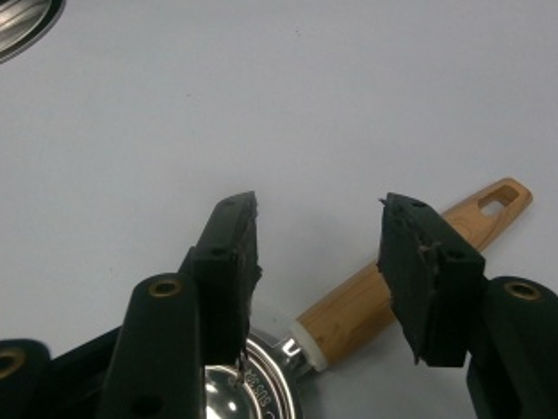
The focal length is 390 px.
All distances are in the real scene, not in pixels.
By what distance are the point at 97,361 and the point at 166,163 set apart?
15.6 cm

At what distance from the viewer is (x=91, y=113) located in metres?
0.23

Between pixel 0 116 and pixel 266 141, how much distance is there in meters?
0.17

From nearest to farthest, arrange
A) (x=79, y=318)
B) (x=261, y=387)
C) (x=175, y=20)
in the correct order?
(x=261, y=387)
(x=79, y=318)
(x=175, y=20)

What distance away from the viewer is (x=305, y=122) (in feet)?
0.71

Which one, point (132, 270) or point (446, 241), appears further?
point (132, 270)

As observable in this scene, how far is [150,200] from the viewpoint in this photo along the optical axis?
19.8cm

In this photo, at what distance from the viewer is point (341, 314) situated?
0.459ft

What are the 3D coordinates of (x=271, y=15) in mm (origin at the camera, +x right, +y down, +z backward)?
(-5, -136, -270)

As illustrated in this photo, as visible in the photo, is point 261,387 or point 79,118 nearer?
point 261,387

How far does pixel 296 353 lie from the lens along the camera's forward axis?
0.14 metres

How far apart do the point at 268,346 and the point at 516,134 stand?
0.17 meters

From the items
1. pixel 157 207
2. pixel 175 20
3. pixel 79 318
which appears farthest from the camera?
pixel 175 20

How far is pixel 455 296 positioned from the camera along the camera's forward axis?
7.3 cm

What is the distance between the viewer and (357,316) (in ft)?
0.46

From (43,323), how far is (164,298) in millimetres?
135

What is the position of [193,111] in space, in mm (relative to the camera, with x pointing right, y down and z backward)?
(-50, -58, -228)

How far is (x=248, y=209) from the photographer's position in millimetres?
97

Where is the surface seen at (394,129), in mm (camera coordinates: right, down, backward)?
(63, -43, -209)

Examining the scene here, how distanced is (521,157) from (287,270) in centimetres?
13.1

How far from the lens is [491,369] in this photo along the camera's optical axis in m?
0.06

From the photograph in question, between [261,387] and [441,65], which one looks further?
[441,65]

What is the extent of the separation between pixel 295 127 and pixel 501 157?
0.353ft
